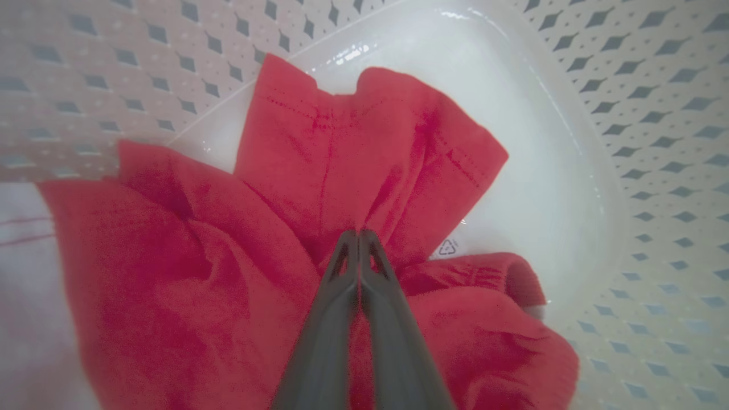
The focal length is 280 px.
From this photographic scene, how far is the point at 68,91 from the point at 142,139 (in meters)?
0.041

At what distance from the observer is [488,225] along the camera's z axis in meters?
0.162

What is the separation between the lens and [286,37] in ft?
0.431

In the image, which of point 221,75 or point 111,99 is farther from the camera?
point 221,75

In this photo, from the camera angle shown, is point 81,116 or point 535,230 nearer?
point 81,116

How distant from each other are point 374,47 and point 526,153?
0.342 feet

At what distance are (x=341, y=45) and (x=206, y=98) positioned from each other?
0.248 ft

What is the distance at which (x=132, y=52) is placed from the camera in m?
0.094

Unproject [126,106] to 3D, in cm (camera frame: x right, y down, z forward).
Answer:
(-10.0, -4.6, 10.9)

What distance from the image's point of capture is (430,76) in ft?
0.516

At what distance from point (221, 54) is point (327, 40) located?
0.175 feet

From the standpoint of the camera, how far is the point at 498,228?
6.41 inches

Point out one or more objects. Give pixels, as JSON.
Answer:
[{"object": "red clothing", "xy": [353, 154]}]

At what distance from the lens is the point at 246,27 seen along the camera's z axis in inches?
4.55

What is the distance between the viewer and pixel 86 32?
3.09 inches

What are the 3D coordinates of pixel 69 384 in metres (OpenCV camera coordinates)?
(-0.128, 0.072, 0.108)

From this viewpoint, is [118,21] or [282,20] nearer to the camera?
[118,21]

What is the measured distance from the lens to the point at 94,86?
0.094m
